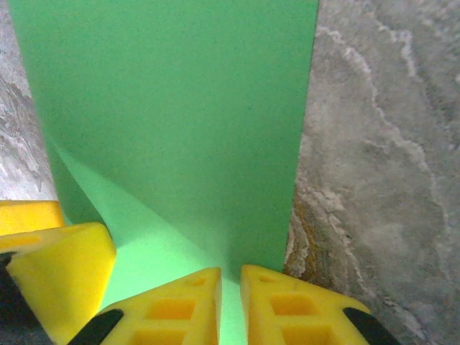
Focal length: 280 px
Q1. Which way and how far, horizontally and vertically, to line the fingers up with the green sheet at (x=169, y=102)? A rough figure will do.
A1. left by 1 in, up by 2 in

